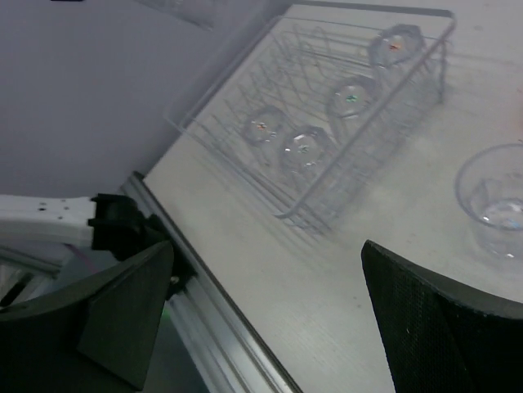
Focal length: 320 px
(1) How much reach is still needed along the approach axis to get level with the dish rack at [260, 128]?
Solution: Around 0.275 m.
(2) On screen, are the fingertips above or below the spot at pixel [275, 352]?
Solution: Above.
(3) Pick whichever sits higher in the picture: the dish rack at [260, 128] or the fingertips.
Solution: The dish rack at [260, 128].
